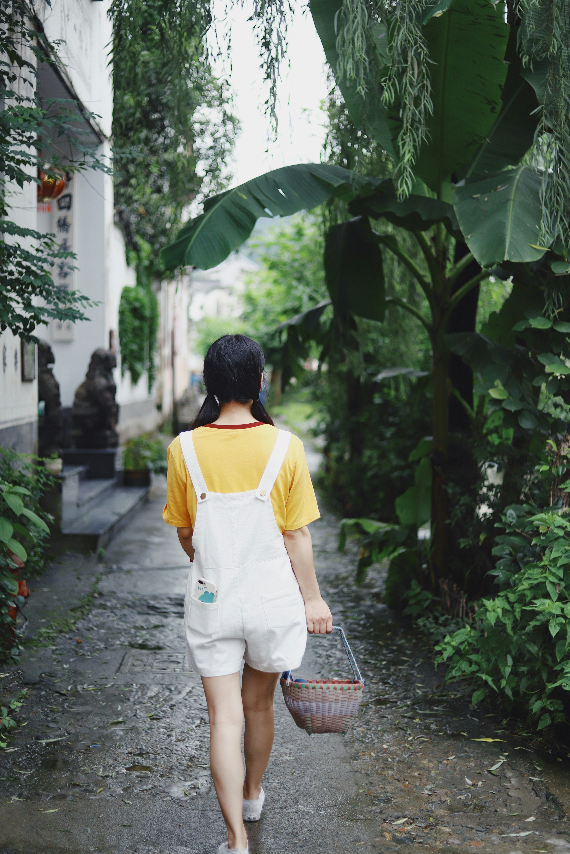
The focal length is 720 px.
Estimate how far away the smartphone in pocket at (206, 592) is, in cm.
247.7
